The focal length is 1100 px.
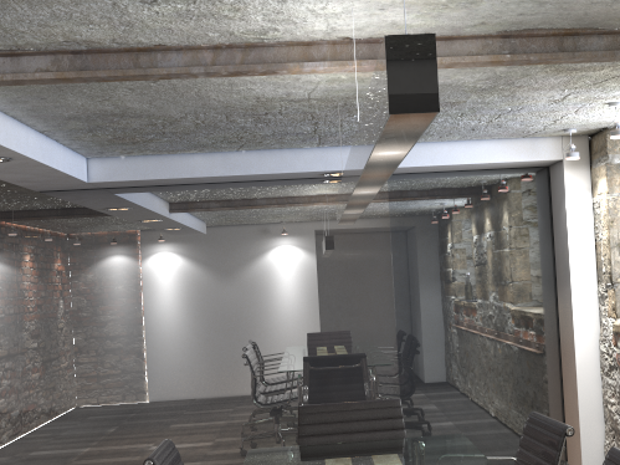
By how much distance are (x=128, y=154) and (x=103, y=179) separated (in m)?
0.21

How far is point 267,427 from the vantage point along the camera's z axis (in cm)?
662

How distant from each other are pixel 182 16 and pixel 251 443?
3.96 metres

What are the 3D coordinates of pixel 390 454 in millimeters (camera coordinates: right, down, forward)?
(313, 860, 4255)

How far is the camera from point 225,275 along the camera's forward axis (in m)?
6.66

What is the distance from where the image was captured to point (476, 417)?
6.59 meters

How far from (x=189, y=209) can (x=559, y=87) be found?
278 cm

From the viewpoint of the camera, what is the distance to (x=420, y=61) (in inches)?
60.9

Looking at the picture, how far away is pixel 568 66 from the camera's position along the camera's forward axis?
4.09m

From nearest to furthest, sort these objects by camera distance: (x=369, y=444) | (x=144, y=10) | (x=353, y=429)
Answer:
(x=144, y=10) < (x=369, y=444) < (x=353, y=429)

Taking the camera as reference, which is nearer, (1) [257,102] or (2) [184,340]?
(1) [257,102]

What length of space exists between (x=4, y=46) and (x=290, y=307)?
3.49 meters

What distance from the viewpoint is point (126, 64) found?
3500 millimetres

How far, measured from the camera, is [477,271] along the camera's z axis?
6629 millimetres

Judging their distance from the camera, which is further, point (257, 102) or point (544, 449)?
point (257, 102)

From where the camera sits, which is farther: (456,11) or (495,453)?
(495,453)

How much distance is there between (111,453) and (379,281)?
6.14ft

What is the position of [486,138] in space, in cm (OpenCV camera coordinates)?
(101, -54, 623)

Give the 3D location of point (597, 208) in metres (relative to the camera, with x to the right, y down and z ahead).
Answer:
(1.65, -0.14, 6.22)

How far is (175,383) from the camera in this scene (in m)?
6.63

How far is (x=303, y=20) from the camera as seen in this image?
3.21 metres

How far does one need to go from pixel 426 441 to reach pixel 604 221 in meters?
2.11

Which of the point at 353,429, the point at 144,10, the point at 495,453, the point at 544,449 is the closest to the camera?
the point at 144,10
